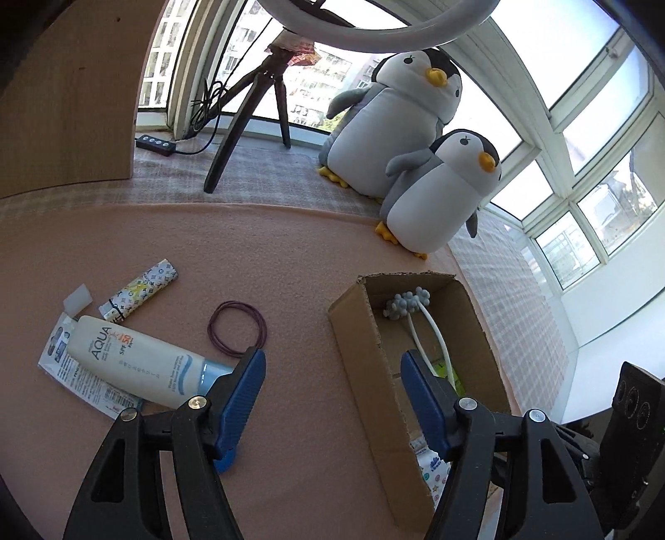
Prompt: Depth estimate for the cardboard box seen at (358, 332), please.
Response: 8.5 in

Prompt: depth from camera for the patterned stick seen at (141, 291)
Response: 6.8 in

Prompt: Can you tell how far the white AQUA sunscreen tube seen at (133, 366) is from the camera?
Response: 5.0 in

